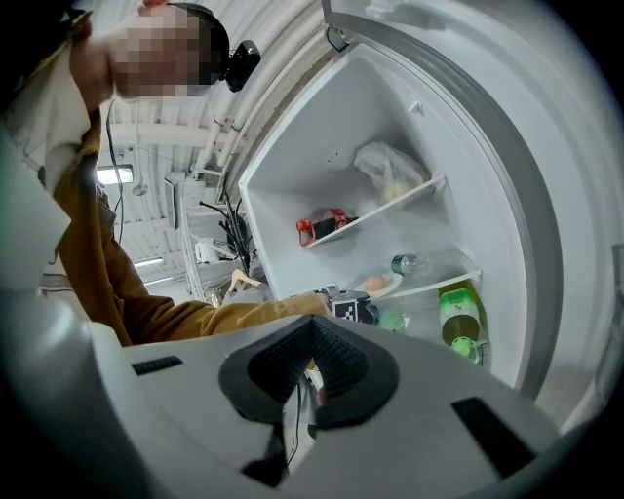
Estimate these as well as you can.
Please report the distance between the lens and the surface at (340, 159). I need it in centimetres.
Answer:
40.8 centimetres.
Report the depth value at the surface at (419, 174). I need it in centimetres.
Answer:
31.2 centimetres.
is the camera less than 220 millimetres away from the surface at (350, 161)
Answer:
Nope.
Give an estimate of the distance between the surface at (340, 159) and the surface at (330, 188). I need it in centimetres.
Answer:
16.6 centimetres.
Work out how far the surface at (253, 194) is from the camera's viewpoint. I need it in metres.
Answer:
0.409 metres.
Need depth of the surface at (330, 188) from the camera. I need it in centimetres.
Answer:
57.0 centimetres.
